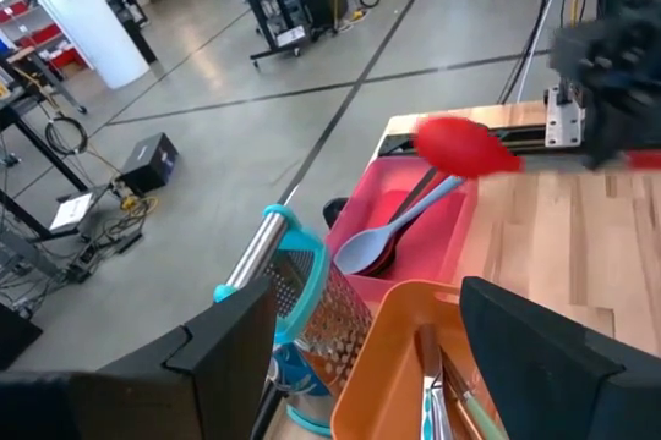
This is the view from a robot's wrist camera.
Operator: how much to nudge the hand left or right for the orange bin at (377, 407)
[millimeters]
Robot: Close to 37 millimetres to the right.
Operator: How far forward until the jaws are level with the orange bin at (377, 407)? [millimeters]
Robot: 247 millimetres more.
